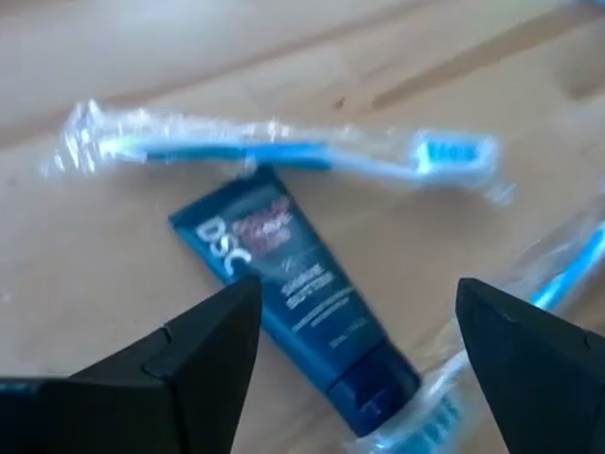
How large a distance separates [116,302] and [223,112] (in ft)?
0.298

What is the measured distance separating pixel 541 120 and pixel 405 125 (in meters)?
0.082

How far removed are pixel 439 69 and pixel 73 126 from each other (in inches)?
6.98

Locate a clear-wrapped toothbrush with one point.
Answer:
(281, 149)

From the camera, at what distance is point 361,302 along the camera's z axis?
14.9 cm

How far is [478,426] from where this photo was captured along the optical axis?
0.509 feet

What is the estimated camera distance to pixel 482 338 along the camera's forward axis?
89mm

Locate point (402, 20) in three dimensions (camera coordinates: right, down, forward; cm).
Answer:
(5.5, -11.3, 22.2)

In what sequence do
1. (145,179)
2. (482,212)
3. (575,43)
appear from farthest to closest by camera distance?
(575,43) → (482,212) → (145,179)

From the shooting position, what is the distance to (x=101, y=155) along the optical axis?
16.6 centimetres

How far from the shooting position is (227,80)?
0.190 meters

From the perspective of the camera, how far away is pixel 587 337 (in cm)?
6.9

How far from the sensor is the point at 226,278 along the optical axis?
0.150m

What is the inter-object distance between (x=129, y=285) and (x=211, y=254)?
32 millimetres

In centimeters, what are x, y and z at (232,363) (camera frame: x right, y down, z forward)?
(-1.4, 2.8, 8.4)

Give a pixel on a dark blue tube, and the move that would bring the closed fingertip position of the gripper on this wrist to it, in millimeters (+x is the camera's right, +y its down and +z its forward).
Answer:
(294, 296), offset (-18, 5, 36)

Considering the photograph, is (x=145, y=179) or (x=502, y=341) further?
(x=145, y=179)

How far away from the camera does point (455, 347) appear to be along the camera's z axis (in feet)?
0.539

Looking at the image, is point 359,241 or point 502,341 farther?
point 359,241
